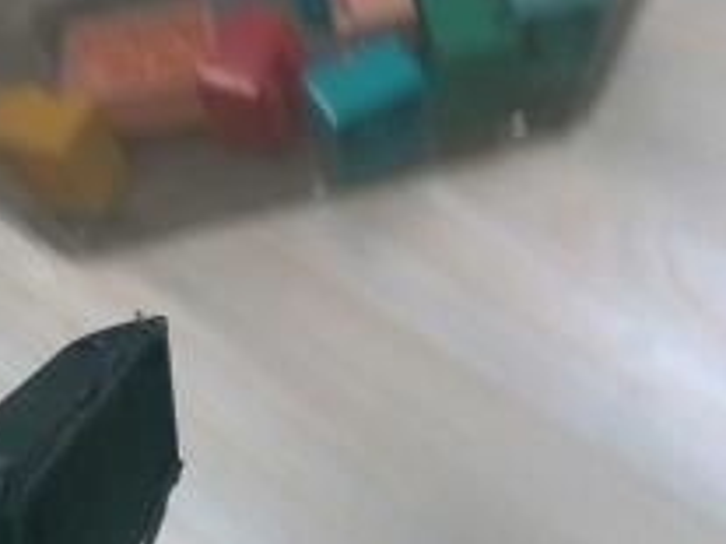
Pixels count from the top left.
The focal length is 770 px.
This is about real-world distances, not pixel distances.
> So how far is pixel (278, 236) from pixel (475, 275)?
64 mm
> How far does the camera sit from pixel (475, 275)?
233 mm
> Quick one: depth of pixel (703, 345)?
216 mm
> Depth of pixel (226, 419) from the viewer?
219 mm
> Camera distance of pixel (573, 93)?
239 mm
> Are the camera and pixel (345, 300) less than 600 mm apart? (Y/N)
Y
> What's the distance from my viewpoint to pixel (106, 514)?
78 mm
